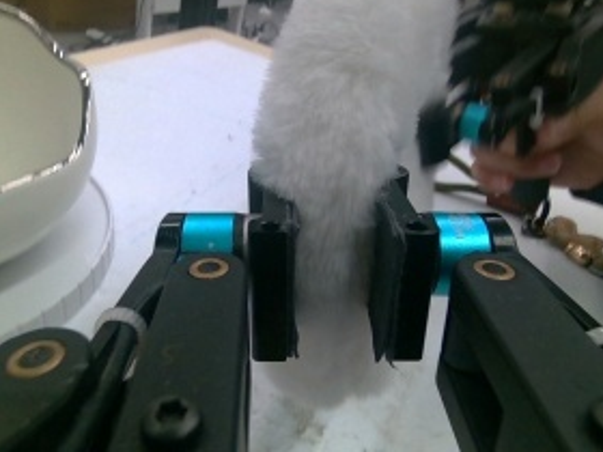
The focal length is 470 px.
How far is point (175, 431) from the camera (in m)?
0.04
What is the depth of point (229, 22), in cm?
266.3
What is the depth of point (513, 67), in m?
0.20
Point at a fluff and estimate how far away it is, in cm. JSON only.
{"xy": [360, 63], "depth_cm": 10.3}
